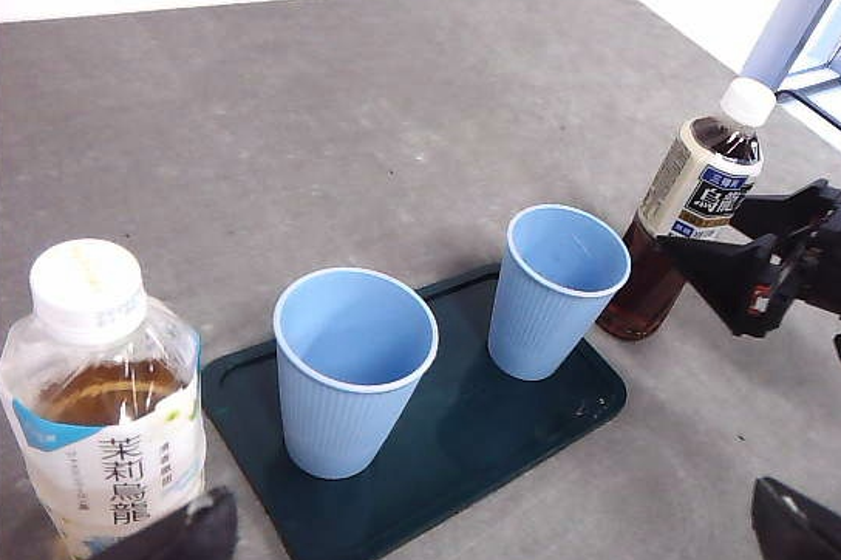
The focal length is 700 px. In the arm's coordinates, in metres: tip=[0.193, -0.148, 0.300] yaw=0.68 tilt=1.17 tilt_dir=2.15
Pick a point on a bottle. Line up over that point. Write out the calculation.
Bottle: at (95, 378)
Going straight down, the gripper lands: below the picture
Offset right in the picture ≈ -0.113 m
Offset up in the picture ≈ 0.085 m
Picture right, in the arm's axes = (cos(yaw), sin(yaw)) = (cos(0.68), sin(0.68)) = (0.778, 0.629)
Picture up, in the arm's axes = (-sin(yaw), cos(yaw)) = (-0.629, 0.778)
Move = offset right × picture right + offset up × picture up = -0.113 × (0.778, 0.629) + 0.085 × (-0.629, 0.778) = (-0.141, -0.005) m
New position = tip + move = (0.193, -0.148) + (-0.141, -0.005) = (0.052, -0.153) m
Length of the move = √((-0.141)² + (-0.005)²) = 0.141 m
Already lined up (within 0.02 m)? 0.141 ≥ 0.02, so no
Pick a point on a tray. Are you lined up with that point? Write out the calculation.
Tray: at (476, 426)
Going straight down, the gripper lands: below the picture
Offset right in the picture ≈ 0.046 m
Offset up in the picture ≈ 0.228 m
Picture right, in the arm's axes = (cos(yaw), sin(yaw)) = (cos(0.68), sin(0.68)) = (0.778, 0.629)
Picture up, in the arm's axes = (-sin(yaw), cos(yaw)) = (-0.629, 0.778)
Move = offset right × picture right + offset up × picture up = 0.046 × (0.778, 0.629) + 0.228 × (-0.629, 0.778) = (-0.108, 0.206) m
New position = tip + move = (0.193, -0.148) + (-0.108, 0.206) = (0.085, 0.058) m
Length of the move = √((-0.108)² + 0.206²) = 0.233 m
Lined up (within 0.02 m)? 0.233 ≥ 0.02, so no
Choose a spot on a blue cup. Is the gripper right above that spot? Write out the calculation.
Blue cup: at (356, 333)
Going straight down, the gripper lands: below the picture
Offset right in the picture ≈ -0.042 m
Offset up in the picture ≈ 0.225 m
Picture right, in the arm's axes = (cos(yaw), sin(yaw)) = (cos(0.68), sin(0.68)) = (0.778, 0.629)
Picture up, in the arm's axes = (-sin(yaw), cos(yaw)) = (-0.629, 0.778)
Move = offset right × picture right + offset up × picture up = -0.042 × (0.778, 0.629) + 0.225 × (-0.629, 0.778) = (-0.174, 0.149) m
New position = tip + move = (0.193, -0.148) + (-0.174, 0.149) = (0.019, 0.001) m
Length of the move = √((-0.174)² + 0.149²) = 0.229 m
Lined up (within 0.02 m)? 0.229 ≥ 0.02, so no
